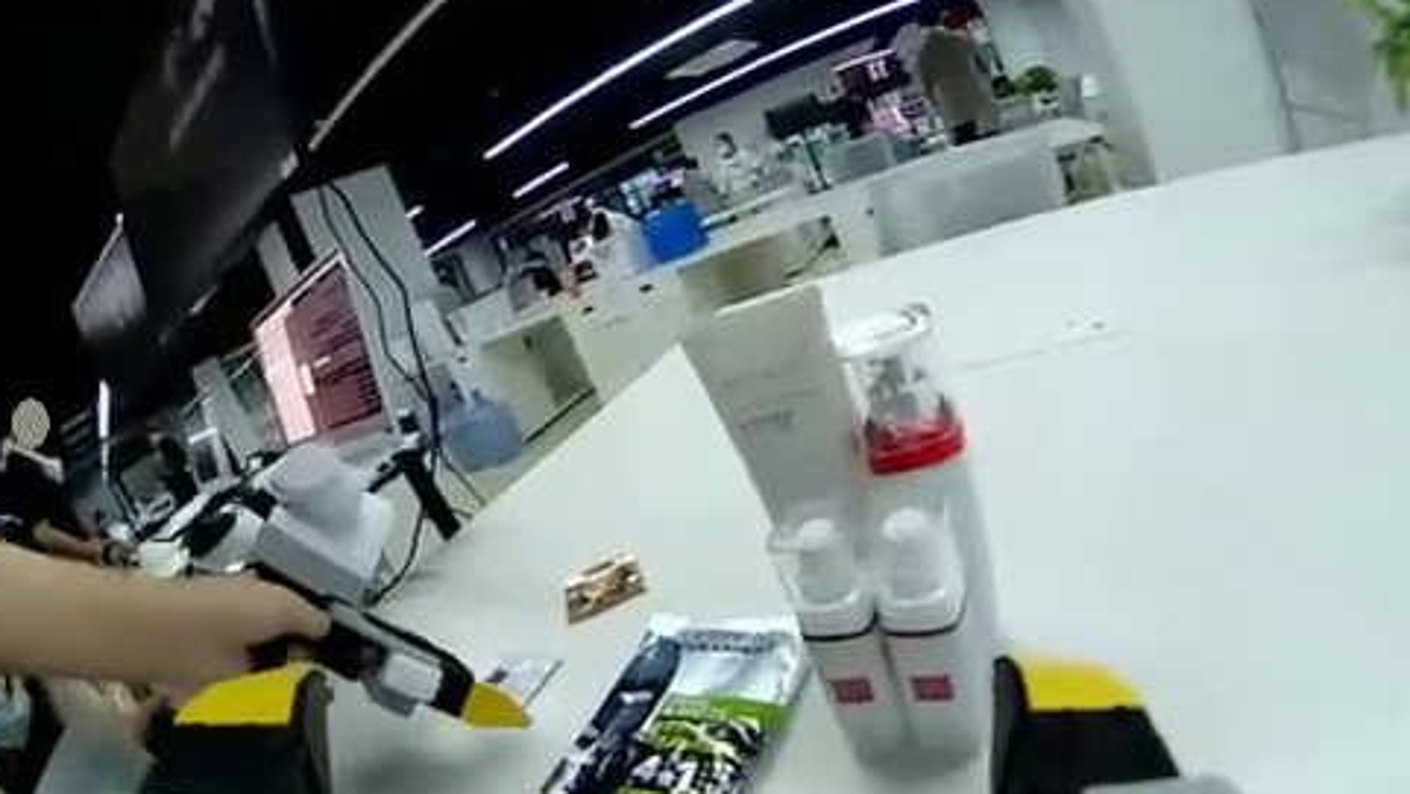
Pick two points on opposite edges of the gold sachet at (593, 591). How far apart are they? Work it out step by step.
True size ≈ 6.5 cm
Edges: (566, 605), (640, 568)
Size in pixels = sqrt((640 - 566)^2 + (605 - 568)^2) = 83 px
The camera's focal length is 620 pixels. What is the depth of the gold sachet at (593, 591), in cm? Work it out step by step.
Distance = focal length * true size / size in pixels = 620 * 6.5 / 83 = 48.6 cm
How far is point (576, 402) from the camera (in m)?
4.106
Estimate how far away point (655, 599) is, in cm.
41.3
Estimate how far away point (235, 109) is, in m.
0.463
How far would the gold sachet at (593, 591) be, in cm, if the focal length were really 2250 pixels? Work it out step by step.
Distance = focal length * true size / size in pixels = 2250 * 6.5 / 83 = 176.2 cm
